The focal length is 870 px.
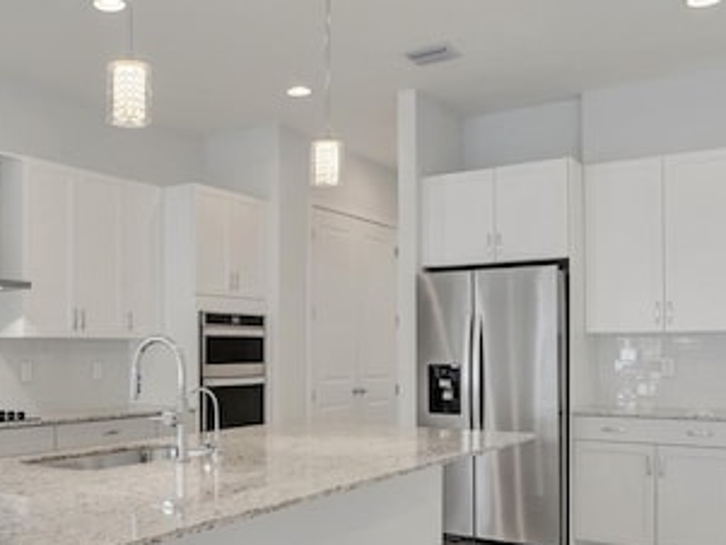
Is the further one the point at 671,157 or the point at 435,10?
the point at 671,157

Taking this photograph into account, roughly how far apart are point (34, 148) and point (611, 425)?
3.73m

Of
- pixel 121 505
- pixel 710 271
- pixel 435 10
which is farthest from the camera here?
pixel 710 271

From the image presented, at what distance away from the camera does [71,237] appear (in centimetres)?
485

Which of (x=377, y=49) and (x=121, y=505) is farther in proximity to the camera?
(x=377, y=49)

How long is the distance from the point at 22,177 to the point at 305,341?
2.51 m

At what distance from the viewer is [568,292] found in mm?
5345

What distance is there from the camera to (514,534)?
523 centimetres

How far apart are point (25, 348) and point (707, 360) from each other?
13.1 feet

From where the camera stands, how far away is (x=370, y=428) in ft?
12.3

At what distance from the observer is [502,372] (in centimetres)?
534

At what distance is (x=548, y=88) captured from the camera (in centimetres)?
566

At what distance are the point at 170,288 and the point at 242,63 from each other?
1.48 metres

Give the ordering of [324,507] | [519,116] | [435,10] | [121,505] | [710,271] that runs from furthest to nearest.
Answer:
1. [519,116]
2. [710,271]
3. [435,10]
4. [324,507]
5. [121,505]

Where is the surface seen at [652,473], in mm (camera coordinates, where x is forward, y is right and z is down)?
(5000, 1568, 1120)

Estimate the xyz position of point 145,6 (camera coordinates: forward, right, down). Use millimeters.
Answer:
(4067, -1015, -1233)

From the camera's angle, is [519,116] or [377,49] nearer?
[377,49]

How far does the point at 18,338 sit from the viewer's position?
467 cm

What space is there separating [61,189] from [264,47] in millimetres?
1377

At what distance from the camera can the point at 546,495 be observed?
5.18m

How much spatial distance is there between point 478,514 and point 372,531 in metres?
2.43

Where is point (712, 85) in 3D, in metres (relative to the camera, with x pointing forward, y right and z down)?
(5.49, 1.97, -1.05)

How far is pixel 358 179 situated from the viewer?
7.21 metres
